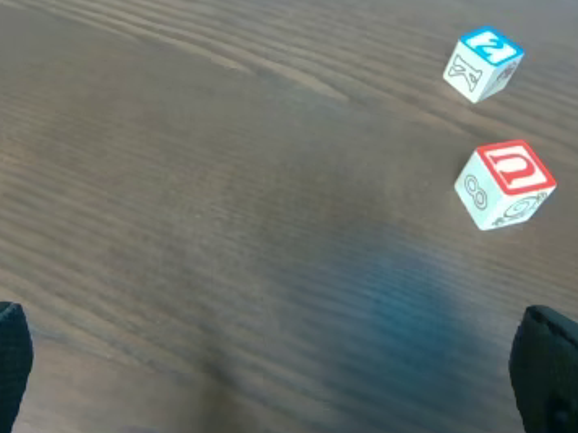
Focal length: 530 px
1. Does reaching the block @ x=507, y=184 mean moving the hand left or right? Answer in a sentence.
From the hand's current position, the block @ x=507, y=184 is to the right.
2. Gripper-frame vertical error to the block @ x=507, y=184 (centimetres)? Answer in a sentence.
The TCP, moving up or down in the gripper's own frame to center on the block @ x=507, y=184, needs to go 5.1 cm down.
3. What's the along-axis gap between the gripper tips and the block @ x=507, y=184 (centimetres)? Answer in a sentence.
In the gripper's forward direction, the gap from the tips to the block @ x=507, y=184 measures 14.2 cm.
